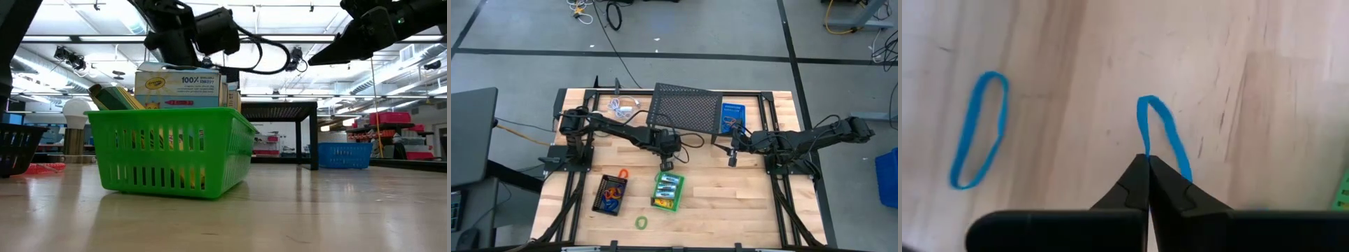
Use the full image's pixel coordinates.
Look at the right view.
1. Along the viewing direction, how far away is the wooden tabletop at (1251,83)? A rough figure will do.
14 cm
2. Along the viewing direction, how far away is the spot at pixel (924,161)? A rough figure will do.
16 cm
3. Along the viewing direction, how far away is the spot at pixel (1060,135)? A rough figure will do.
15 cm
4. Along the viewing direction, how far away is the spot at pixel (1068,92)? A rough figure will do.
15 cm
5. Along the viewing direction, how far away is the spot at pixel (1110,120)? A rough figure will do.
15 cm
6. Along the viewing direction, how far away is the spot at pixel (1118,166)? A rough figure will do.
14 cm
